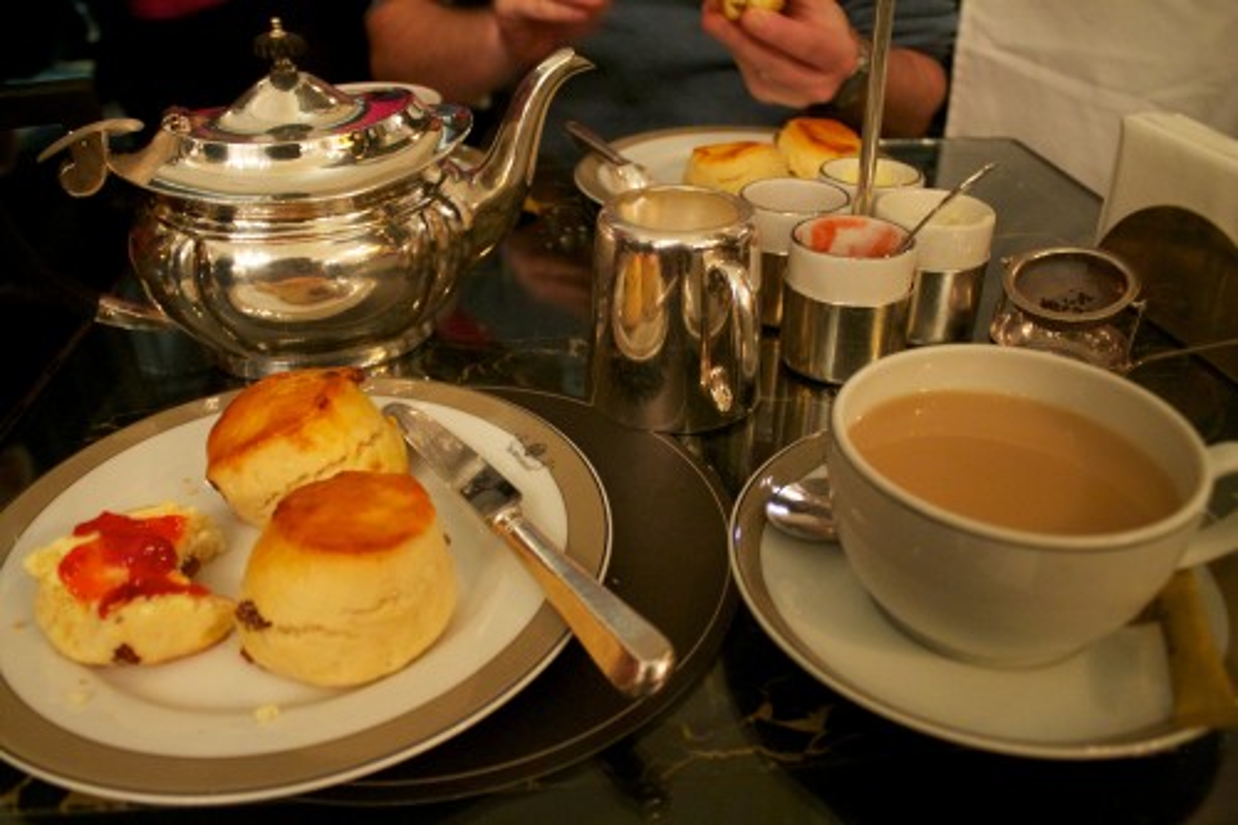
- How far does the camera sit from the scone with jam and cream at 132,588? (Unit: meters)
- 0.445 m.
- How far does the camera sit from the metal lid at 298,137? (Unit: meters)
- 0.571 m.
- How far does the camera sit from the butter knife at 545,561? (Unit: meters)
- 0.456 m.
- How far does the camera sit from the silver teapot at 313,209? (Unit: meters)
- 0.573 m.
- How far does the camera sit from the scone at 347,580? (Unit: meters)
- 0.422 m.
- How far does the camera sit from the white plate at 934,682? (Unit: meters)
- 0.413 m.
